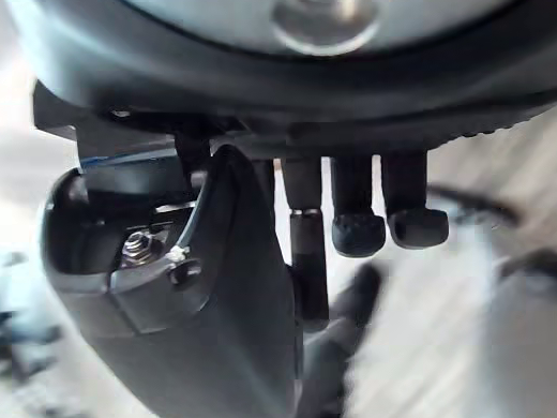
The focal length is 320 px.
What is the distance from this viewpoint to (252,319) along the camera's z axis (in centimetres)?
6.7

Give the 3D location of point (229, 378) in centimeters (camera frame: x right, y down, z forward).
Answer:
(-1.0, 3.4, 6.8)

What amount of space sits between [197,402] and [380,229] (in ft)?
0.312

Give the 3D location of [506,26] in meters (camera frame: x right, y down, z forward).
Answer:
(0.037, -0.029, 0.049)

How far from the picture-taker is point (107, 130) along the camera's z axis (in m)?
0.060

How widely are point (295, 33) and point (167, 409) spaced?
0.247ft

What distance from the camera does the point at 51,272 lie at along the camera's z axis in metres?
0.054

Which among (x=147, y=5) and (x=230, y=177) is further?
(x=230, y=177)

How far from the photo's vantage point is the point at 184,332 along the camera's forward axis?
0.056 metres

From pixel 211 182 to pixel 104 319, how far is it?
28mm

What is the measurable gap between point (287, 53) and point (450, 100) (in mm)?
31

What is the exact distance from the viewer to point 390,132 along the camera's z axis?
69 millimetres

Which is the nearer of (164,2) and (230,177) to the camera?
(164,2)

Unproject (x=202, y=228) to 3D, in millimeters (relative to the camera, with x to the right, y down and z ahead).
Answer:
(-13, 3, 57)

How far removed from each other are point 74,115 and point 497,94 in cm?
8.0

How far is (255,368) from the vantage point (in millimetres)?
71

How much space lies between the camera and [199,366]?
62mm

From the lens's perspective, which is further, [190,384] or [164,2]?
[190,384]

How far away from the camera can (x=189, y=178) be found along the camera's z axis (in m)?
0.062

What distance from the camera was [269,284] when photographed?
7.3 cm

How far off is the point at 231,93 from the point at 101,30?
0.020 meters
